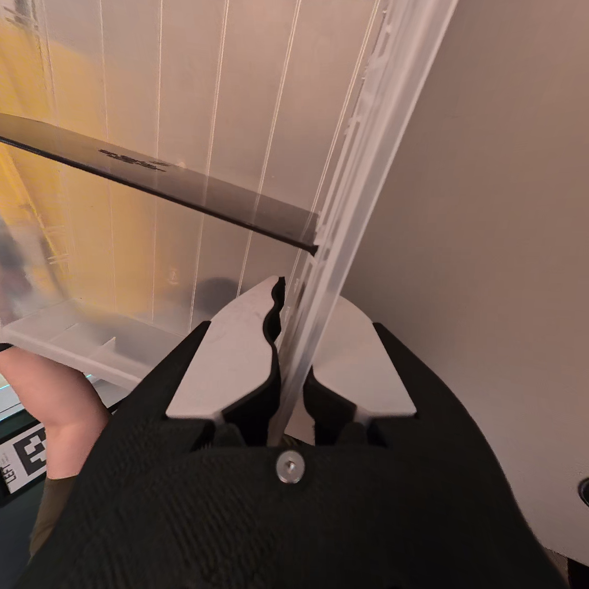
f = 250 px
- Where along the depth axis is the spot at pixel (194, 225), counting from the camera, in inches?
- 6.0 inches
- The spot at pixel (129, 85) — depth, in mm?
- 134 millimeters
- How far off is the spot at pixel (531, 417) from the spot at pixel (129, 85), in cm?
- 29.3 centimeters
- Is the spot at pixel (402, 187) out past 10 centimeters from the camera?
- yes
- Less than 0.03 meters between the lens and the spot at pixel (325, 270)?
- no
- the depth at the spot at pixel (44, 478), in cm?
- 75.9 centimeters
